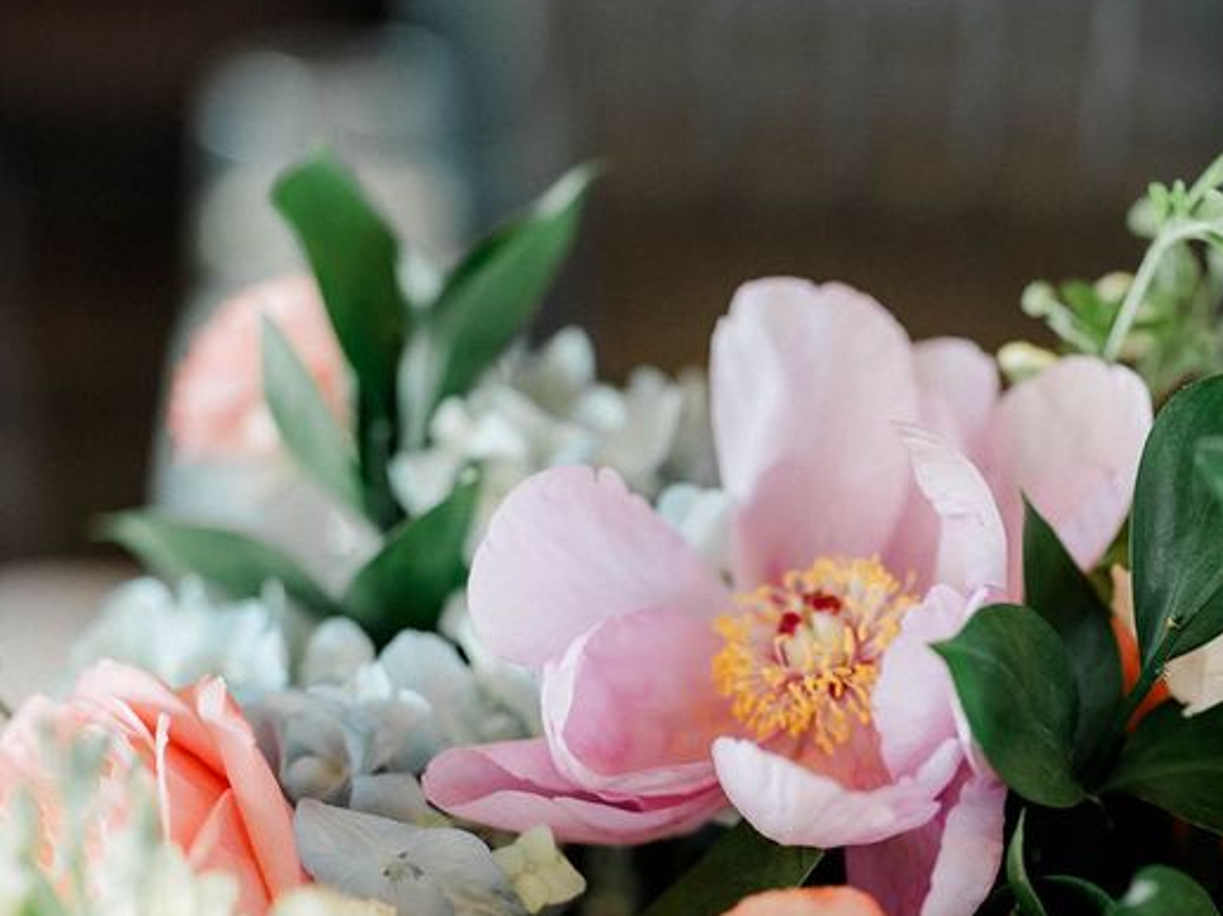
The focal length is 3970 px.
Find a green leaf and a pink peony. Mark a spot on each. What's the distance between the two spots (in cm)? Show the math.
Green leaf: at (1181, 517), depth ~ 63.3 cm
Pink peony: at (798, 600), depth ~ 66.5 cm
Offset across the image ~ 6.3 cm
Depth offset = 66.5 - 63.3 = 3.2 cm
Straight-line distance = sqrt(offset across the image**2 + depth offset**2) = sqrt(6.3**2 + 3.2**2) = 7.1 cm
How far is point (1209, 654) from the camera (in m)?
0.638
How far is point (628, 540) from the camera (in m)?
0.657
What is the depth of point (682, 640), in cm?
65.9
